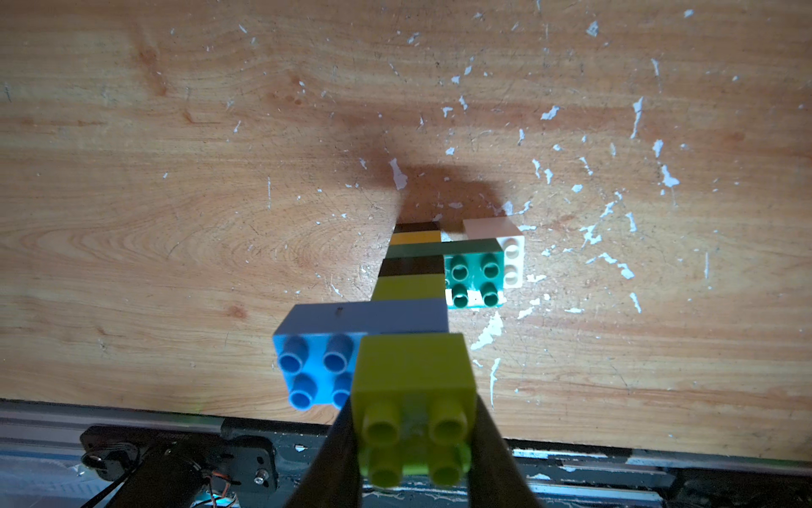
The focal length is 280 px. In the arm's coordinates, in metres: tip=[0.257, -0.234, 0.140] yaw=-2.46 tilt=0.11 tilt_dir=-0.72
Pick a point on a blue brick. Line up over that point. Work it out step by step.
Blue brick: pixel (317, 337)
Spot straight below the gripper: (413, 255)
Gap right in the image ≈ -0.029 m
Gap up in the image ≈ 0.025 m, ignoring height (the point only appears below the landing spot because of the viewpoint)
Image right, in the arm's axes = (cos(yaw), sin(yaw)) = (cos(-2.46), sin(-2.46)) = (-0.777, -0.630)
Image up, in the arm's axes = (-sin(yaw), cos(yaw)) = (0.630, -0.777)
Move = gap right × image right + gap up × image up = -0.029 × (-0.777, -0.630) + 0.025 × (0.630, -0.777) = (0.038, -0.001) m
Target = tip + move = (0.257, -0.234) + (0.038, -0.001) = (0.295, -0.235) m
Distance to move = √(0.038² + (-0.001)²) = 0.038 m
Already lined up (within 0.02 m)? 0.038 ≥ 0.02, so no
